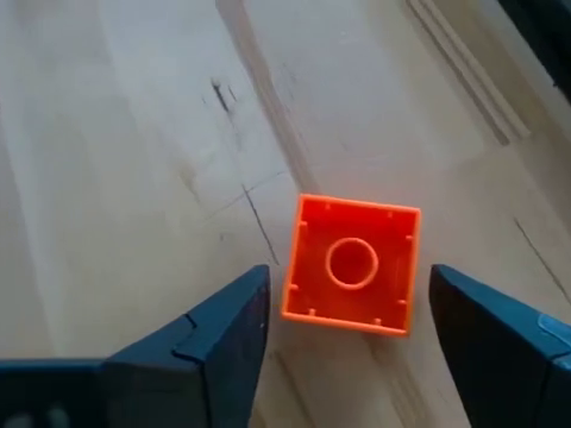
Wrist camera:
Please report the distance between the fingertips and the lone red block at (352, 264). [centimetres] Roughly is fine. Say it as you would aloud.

one centimetre

